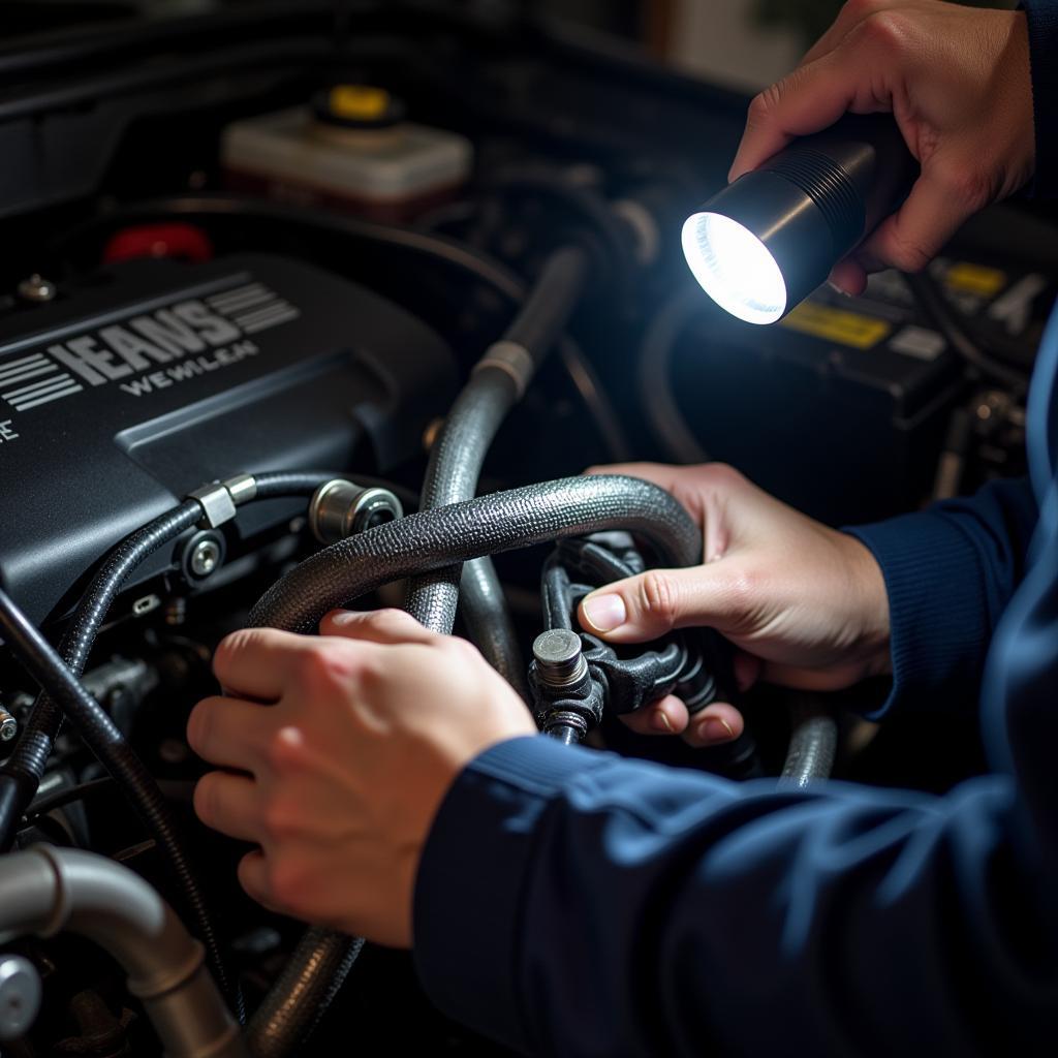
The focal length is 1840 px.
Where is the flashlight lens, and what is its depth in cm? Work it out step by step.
Pixel: (735, 268)
Opposite edges: (690, 217), (778, 318)
Size in pixels = √((778 - 690)² + (318 - 217)²) = 134 px
Physical size ≈ 5.3 cm
Depth = focal length · physical size / size in pixels = 1840 · 5.3 / 134 = 72.8 cm
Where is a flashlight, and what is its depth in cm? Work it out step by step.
Pixel: (797, 216)
Opposite edges: (704, 288), (900, 135)
Size in pixels = √((900 - 704)² + (288 - 135)²) = 249 px
Physical size ≈ 9.8 cm
Depth = focal length · physical size / size in pixels = 1840 · 9.8 / 249 = 72.4 cm
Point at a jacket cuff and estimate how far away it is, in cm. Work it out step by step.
Pixel: (487, 879)
Opposite edges: (455, 1019), (521, 738)
Size in pixels = √((521 - 455)² + (1019 - 738)²) = 289 px
Physical size ≈ 9.1 cm
Depth = focal length · physical size / size in pixels = 1840 · 9.1 / 289 = 57.9 cm
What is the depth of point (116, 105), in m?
0.959
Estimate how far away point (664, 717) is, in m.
0.736
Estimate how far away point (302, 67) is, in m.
1.073
